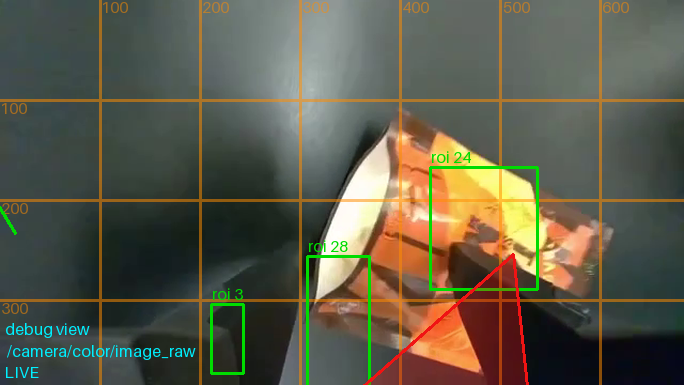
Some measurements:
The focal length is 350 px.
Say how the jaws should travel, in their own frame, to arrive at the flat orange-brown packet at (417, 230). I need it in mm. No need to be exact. That's 12 millimeters right, 10 millimeters up and 2 millimeters back.
